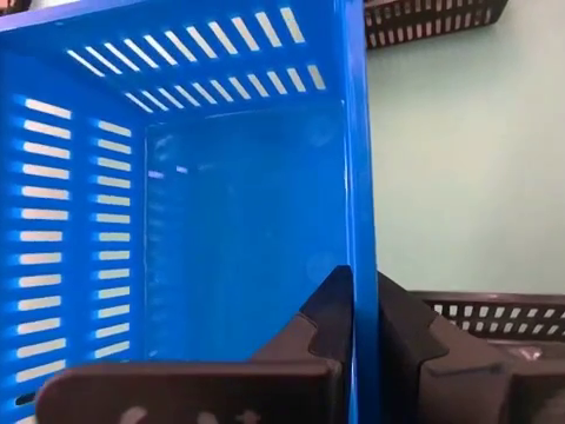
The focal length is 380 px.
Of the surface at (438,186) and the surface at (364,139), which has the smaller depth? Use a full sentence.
Of the surface at (438,186) and the surface at (364,139), the one in front from the camera's view is the surface at (364,139).
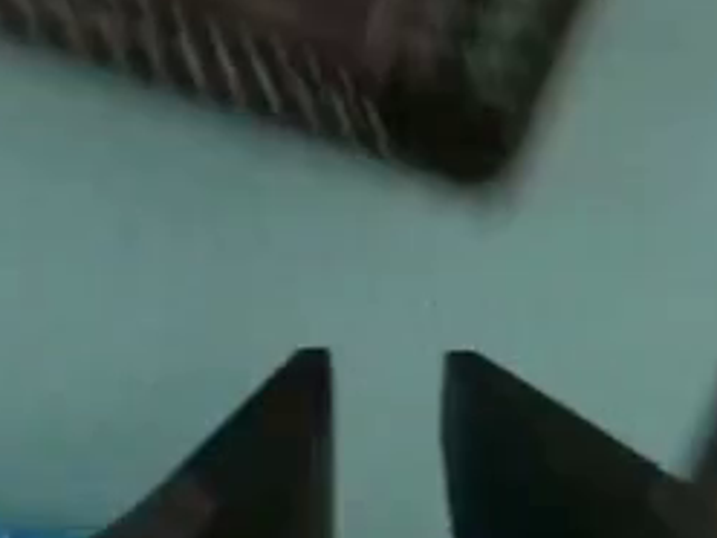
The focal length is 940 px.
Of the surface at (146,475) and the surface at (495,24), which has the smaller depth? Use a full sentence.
Of the surface at (146,475) and the surface at (495,24), the one in front from the camera's view is the surface at (495,24).
